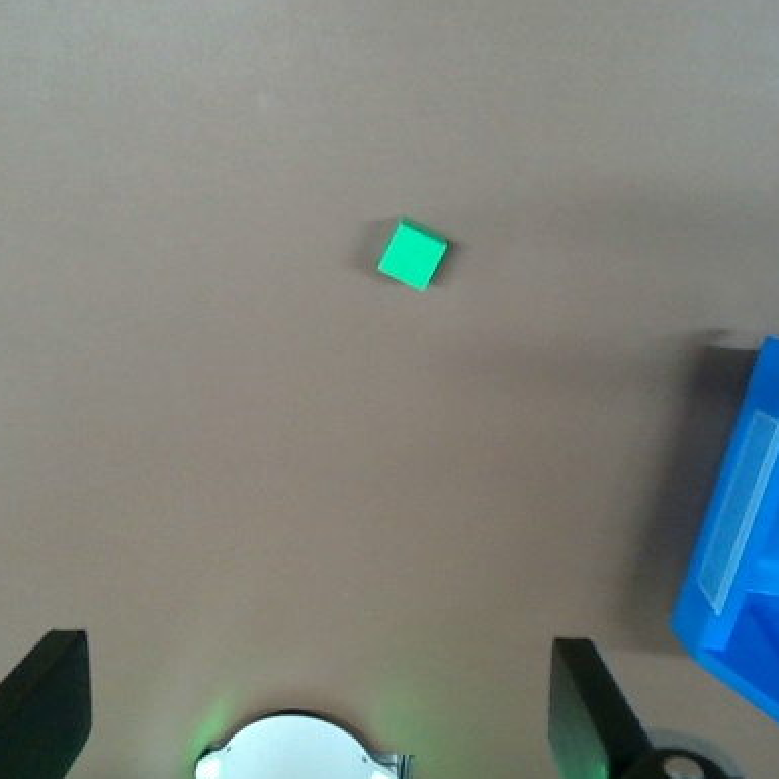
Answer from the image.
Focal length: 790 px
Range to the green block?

About 21 inches

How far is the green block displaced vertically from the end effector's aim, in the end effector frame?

Up by 5 inches

